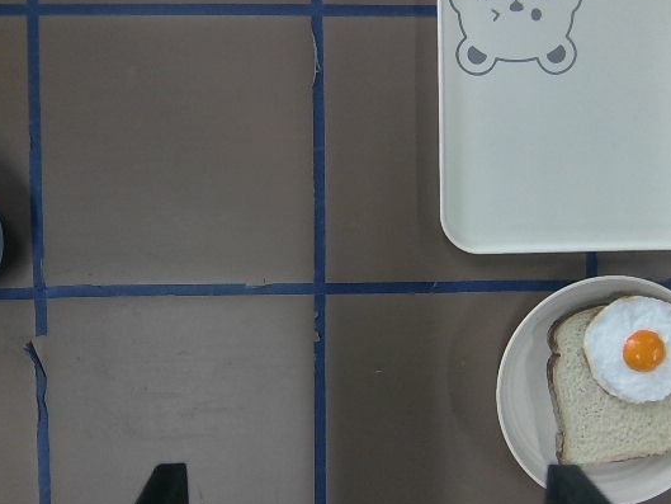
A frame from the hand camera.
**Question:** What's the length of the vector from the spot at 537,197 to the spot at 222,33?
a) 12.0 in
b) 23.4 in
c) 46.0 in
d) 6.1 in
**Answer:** a) 12.0 in

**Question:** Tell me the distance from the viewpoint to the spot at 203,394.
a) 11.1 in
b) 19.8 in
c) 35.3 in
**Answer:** b) 19.8 in

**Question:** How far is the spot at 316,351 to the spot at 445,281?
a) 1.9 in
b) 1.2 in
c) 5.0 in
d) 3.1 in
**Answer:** c) 5.0 in

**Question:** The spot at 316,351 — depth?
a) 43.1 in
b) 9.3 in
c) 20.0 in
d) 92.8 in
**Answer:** c) 20.0 in

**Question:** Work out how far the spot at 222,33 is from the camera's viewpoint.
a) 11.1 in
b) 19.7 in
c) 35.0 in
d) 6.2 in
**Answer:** b) 19.7 in

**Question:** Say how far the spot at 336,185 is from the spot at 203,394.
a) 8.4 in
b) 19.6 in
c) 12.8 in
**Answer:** a) 8.4 in

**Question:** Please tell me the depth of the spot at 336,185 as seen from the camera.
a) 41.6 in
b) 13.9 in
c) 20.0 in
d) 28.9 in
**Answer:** c) 20.0 in

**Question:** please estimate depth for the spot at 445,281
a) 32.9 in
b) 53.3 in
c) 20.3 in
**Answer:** c) 20.3 in

